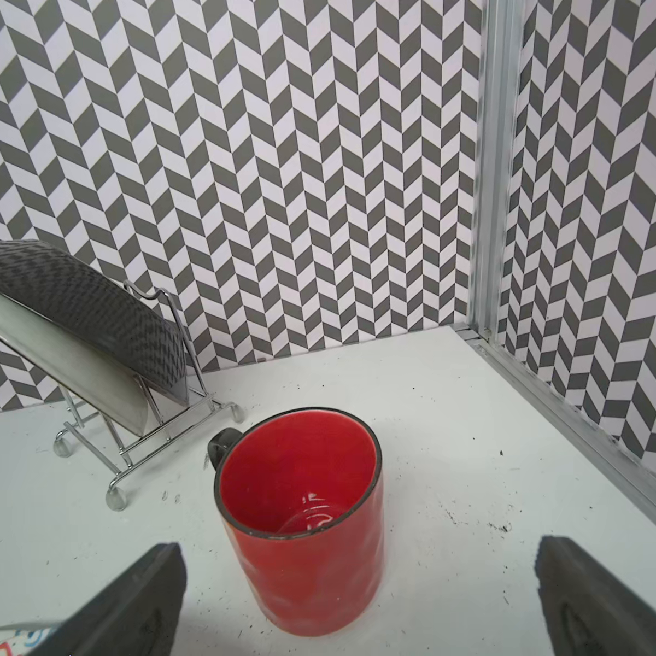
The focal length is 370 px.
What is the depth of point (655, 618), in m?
0.067
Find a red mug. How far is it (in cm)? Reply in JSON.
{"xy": [297, 470], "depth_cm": 24.2}
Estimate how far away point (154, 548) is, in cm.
9.5
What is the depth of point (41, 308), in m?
0.217
